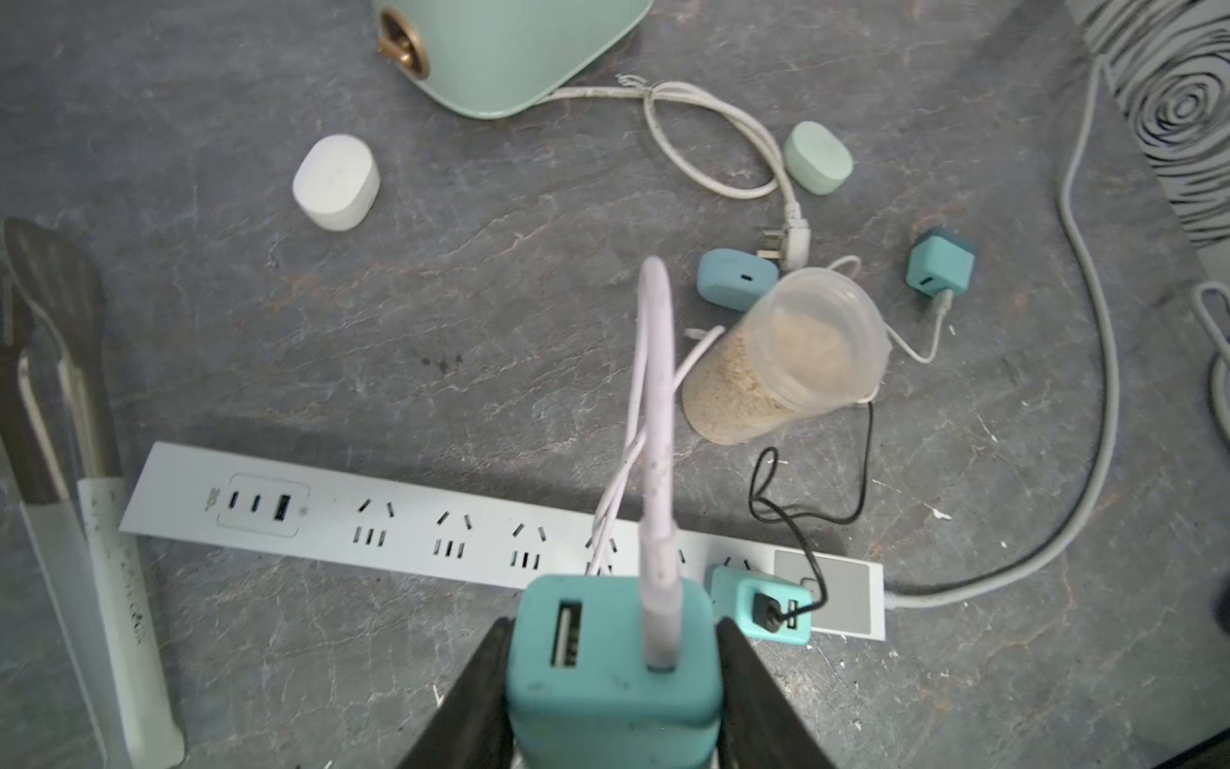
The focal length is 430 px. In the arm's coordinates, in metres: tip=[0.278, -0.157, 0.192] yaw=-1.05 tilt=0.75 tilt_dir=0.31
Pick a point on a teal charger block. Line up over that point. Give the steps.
Teal charger block: pixel (599, 711)
Going straight down, the gripper lands at: (612, 631)
Offset right in the image ≈ -0.007 m
Offset up in the image ≈ -0.005 m
Image right, in the arm's axes = (cos(yaw), sin(yaw)) = (cos(-1.05), sin(-1.05)) = (0.498, -0.867)
Image up, in the arm's axes = (-sin(yaw), cos(yaw)) = (0.867, 0.498)
Move = offset right × image right + offset up × image up = -0.007 × (0.498, -0.867) + (-0.005) × (0.867, 0.498) = (-0.008, 0.004) m
Goal = tip + move = (0.278, -0.157) + (-0.008, 0.004) = (0.270, -0.153) m
Length of the move = √((-0.008)² + 0.004²) = 0.009 m
Lined up to begin with (within 0.02 m)? 0.009 < 0.02, so yes
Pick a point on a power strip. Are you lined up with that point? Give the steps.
Power strip: pixel (211, 498)
Going straight down, the gripper lands at: (612, 631)
Offset right in the image ≈ -0.181 m
Offset up in the image ≈ 0.031 m
Image right, in the arm's axes = (cos(yaw), sin(yaw)) = (cos(-1.05), sin(-1.05)) = (0.498, -0.867)
Image up, in the arm's axes = (-sin(yaw), cos(yaw)) = (0.867, 0.498)
Move = offset right × image right + offset up × image up = -0.181 × (0.498, -0.867) + 0.031 × (0.867, 0.498) = (-0.063, 0.172) m
Goal = tip + move = (0.278, -0.157) + (-0.063, 0.172) = (0.215, 0.015) m
Length of the move = √((-0.063)² + 0.172²) = 0.183 m
Lined up (within 0.02 m)? 0.183 ≥ 0.02, so no
